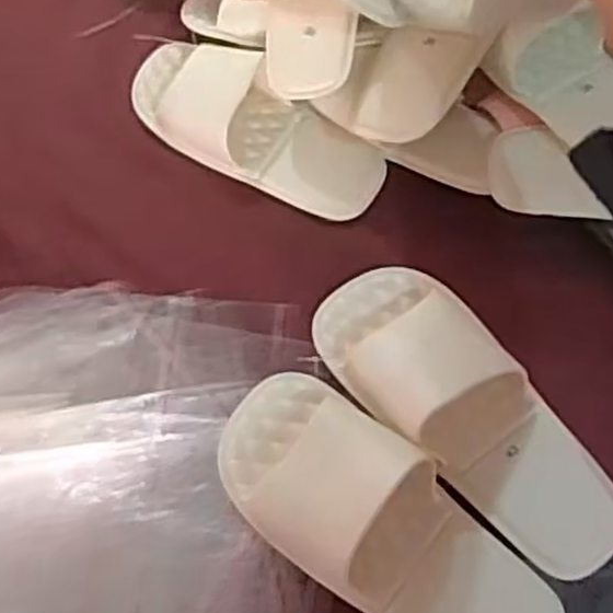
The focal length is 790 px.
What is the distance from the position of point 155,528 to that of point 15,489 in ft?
0.331

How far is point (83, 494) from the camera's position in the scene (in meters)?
0.566

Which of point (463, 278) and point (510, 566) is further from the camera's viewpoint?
point (463, 278)

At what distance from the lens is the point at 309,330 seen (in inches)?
24.32

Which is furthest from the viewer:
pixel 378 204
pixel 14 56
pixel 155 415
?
pixel 14 56

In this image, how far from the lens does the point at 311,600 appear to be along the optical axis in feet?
1.753

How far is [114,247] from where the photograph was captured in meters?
0.670

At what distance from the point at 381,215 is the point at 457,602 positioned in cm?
30.8

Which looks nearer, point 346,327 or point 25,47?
point 346,327

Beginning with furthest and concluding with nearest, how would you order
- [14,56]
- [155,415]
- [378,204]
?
[14,56], [378,204], [155,415]

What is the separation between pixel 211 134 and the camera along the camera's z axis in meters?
0.667

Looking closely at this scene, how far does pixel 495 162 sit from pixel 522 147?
0.95 inches

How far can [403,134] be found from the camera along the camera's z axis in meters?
0.611

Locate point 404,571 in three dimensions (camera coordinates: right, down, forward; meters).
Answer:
(0.067, 0.181, 0.532)

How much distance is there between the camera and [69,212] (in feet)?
2.213

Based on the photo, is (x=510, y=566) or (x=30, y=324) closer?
(x=510, y=566)

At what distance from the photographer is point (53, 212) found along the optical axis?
674mm

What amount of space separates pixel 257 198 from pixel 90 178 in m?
0.143

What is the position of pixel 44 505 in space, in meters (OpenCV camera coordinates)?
(-0.183, 0.139, 0.560)

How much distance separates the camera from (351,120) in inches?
24.78

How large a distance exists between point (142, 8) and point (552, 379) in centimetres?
49.5

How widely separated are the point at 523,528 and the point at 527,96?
33.4cm

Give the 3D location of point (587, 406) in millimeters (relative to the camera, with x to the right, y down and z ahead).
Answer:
(213, 76, 585)
